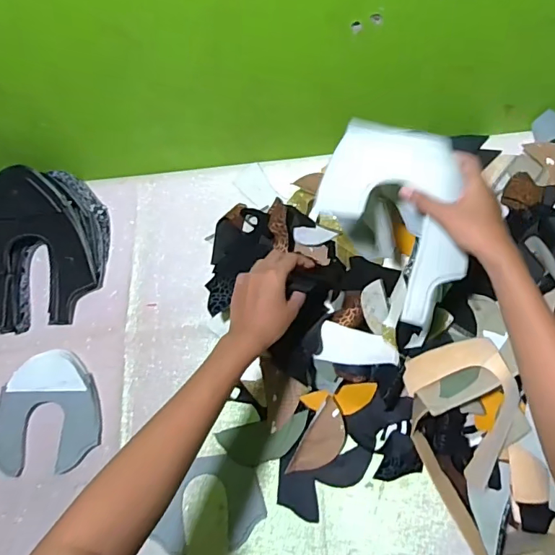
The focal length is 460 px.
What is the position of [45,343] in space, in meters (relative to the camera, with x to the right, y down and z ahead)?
(-0.338, 0.095, 0.786)

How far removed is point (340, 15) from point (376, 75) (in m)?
0.102

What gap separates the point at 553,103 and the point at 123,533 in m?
0.760

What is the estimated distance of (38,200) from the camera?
78.7 centimetres

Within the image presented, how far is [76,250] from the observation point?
2.559 feet

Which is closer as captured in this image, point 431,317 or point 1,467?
point 431,317

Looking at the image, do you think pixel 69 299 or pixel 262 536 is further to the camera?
pixel 69 299

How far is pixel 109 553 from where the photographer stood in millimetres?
373

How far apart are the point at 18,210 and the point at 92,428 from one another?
35.4 centimetres

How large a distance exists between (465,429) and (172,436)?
1.162 ft

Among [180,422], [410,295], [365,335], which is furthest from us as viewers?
[365,335]

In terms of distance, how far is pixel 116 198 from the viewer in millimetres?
848

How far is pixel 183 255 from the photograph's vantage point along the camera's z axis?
78.6 centimetres

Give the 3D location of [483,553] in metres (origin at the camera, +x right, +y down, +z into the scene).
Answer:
(0.220, 0.287, 0.480)

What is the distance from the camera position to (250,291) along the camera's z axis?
0.533 m

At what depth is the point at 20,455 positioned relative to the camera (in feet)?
2.418

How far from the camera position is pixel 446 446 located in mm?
540

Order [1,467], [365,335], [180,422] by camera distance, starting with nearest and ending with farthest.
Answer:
[180,422]
[365,335]
[1,467]

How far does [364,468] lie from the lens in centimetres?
63.0

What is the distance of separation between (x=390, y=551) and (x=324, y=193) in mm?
452

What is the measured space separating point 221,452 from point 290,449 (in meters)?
0.098

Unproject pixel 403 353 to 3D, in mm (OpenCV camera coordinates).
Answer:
(169, 97, 593)
